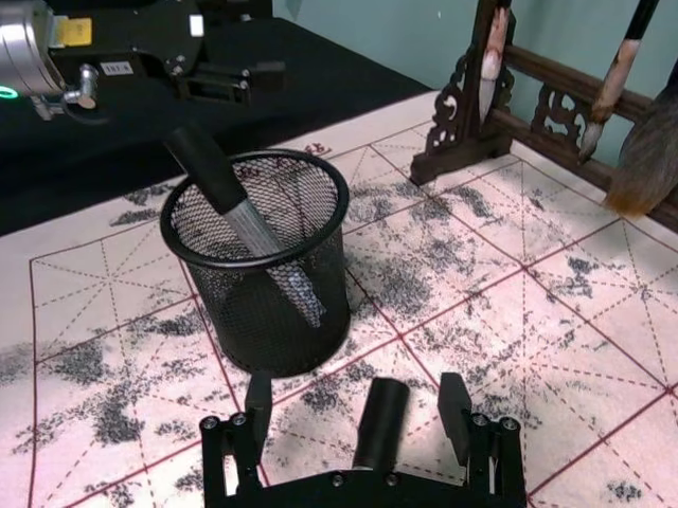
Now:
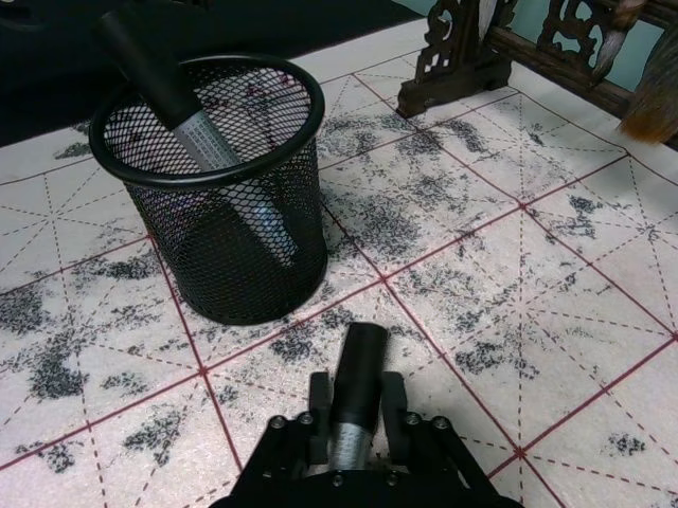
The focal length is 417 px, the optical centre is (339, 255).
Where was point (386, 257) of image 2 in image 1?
[402, 316]
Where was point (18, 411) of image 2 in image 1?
[85, 454]
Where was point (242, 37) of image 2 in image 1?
[270, 112]
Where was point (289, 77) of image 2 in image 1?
[319, 170]
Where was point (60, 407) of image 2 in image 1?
[121, 451]
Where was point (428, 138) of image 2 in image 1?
[438, 204]
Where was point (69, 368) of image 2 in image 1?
[127, 416]
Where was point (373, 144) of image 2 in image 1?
[389, 210]
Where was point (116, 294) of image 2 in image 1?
[165, 349]
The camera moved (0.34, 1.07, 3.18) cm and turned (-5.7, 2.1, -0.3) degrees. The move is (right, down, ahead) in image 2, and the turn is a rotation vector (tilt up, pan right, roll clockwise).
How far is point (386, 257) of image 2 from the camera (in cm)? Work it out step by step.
Match in image 1: (402, 316)
Lens distortion: small
Without the rotation = (402, 316) rotated by (5.7, -2.1, 0.3) degrees = (386, 274)
Disparity in y = 274 - 257 = 17 px
Pixels from centre = 274 - 255 = 19 px
Depth = (focal length × move down - pixels from centre × move ahead) / disparity = (417 × 1.07 - 19 × 3.18) / 17 = (446.19 - 60.42) / 17 = 385.77 / 17 = 22.7 cm
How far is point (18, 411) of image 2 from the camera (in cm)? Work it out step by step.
Match in image 1: (85, 454)
Lens distortion: small
Without the rotation = (85, 454) rotated by (5.7, -2.1, 0.3) degrees = (74, 408)
Disparity in x = 74 - 18 = 56 px
Pixels from centre = 74 - 339 = -265 px
Depth = (focal length × move right - pixels from centre × move ahead) / disparity = (417 × 0.34 - (-265) × 3.18) / 56 = (141.78 - (-842.7)) / 56 = 984.48 / 56 = 17.6 cm
